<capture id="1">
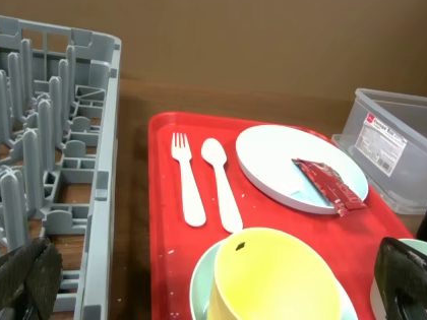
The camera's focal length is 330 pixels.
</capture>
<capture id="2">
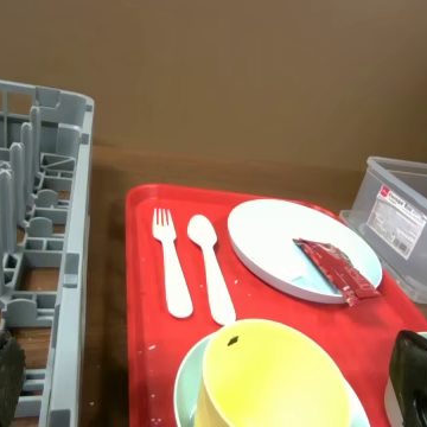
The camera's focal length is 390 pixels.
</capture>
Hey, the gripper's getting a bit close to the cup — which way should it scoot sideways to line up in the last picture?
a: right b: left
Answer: a: right
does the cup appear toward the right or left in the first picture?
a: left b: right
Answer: b: right
